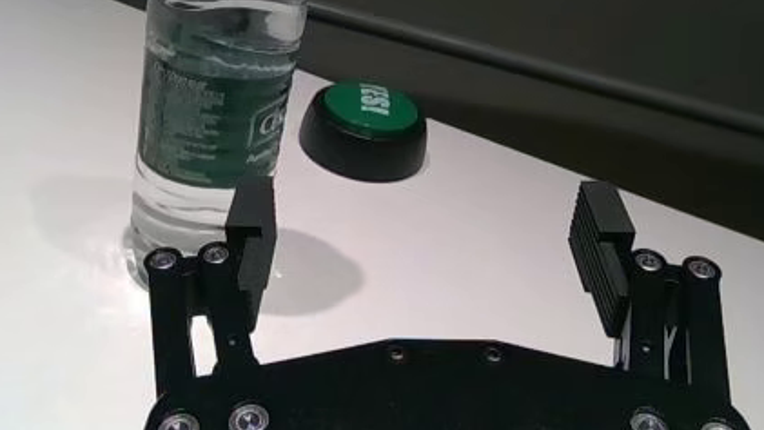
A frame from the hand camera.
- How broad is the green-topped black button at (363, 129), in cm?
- approx. 8.1 cm
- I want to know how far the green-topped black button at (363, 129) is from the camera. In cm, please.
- approx. 44.9 cm
